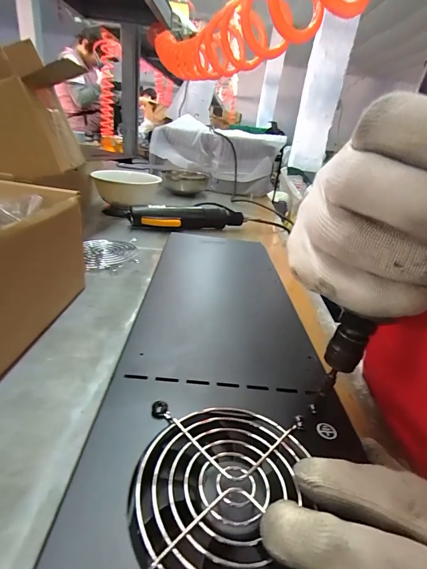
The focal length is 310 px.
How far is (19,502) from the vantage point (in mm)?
155

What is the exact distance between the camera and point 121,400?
184 millimetres

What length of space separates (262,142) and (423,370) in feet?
2.697

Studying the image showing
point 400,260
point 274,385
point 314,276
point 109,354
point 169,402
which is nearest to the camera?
point 400,260

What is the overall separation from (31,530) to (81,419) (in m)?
0.061

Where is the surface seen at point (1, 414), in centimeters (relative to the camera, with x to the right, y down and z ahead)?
(-13.0, 8.0, 19.4)

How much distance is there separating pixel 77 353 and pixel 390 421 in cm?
23.7

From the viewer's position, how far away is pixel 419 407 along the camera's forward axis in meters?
0.186

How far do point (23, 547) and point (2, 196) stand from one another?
11.56 inches

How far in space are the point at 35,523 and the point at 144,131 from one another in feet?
7.088

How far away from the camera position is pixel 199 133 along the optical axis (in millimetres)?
881

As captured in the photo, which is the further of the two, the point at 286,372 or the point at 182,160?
the point at 182,160

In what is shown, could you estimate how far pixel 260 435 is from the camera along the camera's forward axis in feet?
0.558

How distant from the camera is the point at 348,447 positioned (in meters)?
0.173

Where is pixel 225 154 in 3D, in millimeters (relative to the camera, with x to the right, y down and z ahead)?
(35, -369, 892)

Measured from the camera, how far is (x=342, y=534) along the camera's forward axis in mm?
110

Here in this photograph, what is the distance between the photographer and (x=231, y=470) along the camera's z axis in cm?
15.1

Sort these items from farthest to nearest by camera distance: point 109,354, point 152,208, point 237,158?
point 237,158 → point 152,208 → point 109,354

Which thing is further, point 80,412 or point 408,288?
point 80,412

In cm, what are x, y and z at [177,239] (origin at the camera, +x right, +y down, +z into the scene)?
(-5.5, -6.8, 48.0)

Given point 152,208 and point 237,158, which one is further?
point 237,158

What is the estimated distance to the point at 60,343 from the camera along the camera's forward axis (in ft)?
0.860

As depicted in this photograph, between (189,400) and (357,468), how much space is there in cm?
9.4
